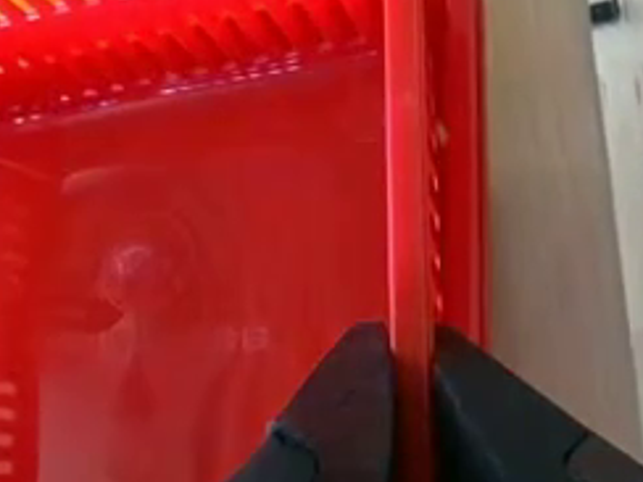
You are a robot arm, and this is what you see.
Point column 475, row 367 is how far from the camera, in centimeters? Point column 475, row 367 sits about 9.0 cm away.
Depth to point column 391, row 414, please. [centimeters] Depth: 8.0 cm.
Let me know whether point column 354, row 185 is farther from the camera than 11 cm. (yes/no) Yes.
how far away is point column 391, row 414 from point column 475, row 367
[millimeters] About 14 mm apart.
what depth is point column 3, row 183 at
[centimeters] Approximately 20.7 cm.
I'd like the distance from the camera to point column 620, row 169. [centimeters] It's about 34.3 cm away.
